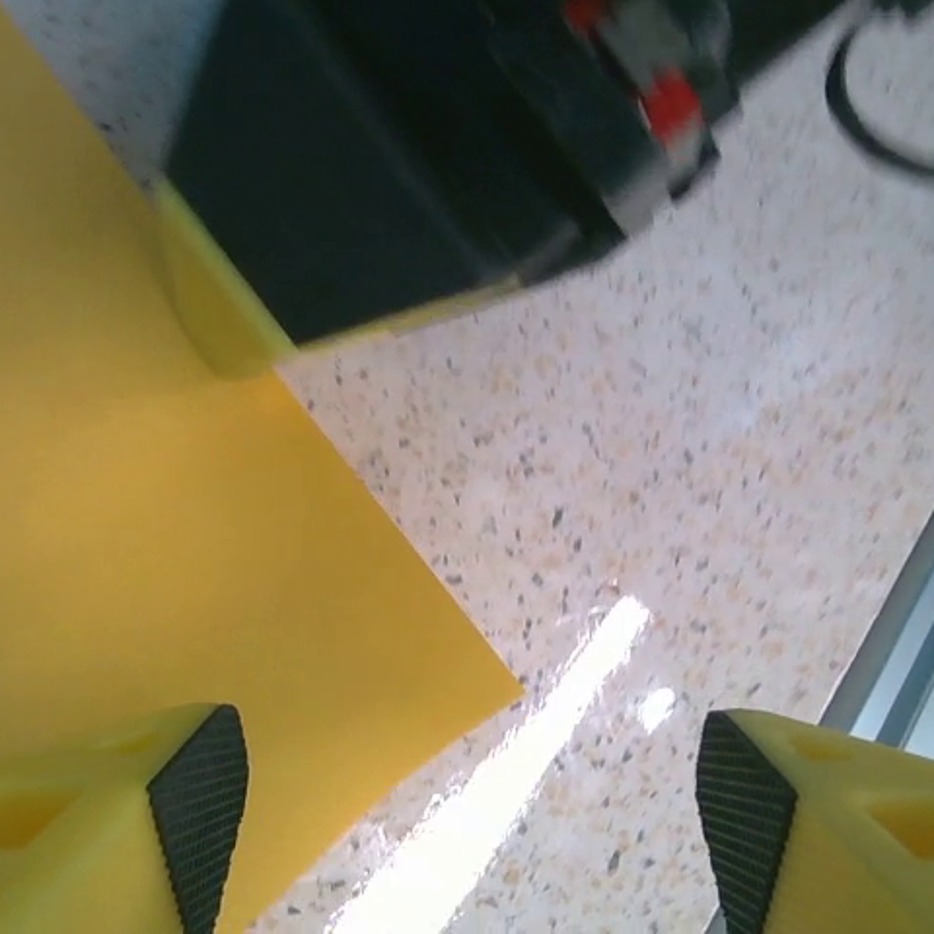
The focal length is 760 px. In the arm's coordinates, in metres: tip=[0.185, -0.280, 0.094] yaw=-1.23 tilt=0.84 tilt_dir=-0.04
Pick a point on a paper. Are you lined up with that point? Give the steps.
Paper: pixel (96, 534)
Where the gripper would land if it went straight down: (328, 719)
Error right in the image ≈ -0.051 m
Error up in the image ≈ 0.038 m
Image right, in the arm's axes = (cos(yaw), sin(yaw)) = (cos(-1.23), sin(-1.23)) = (0.334, -0.942)
Image up, in the arm's axes = (-sin(yaw), cos(yaw)) = (0.942, 0.334)
Move = error right * image right + error up * image up = -0.051 * (0.334, -0.942) + 0.038 * (0.942, 0.334) = (0.019, 0.061) m
Goal = tip + move = (0.185, -0.280) + (0.019, 0.061) = (0.204, -0.219) m
Distance to move = sqrt(0.019^2 + 0.061^2) = 0.064 m
Lined up (within 0.02 m)? 0.064 >= 0.02, so no
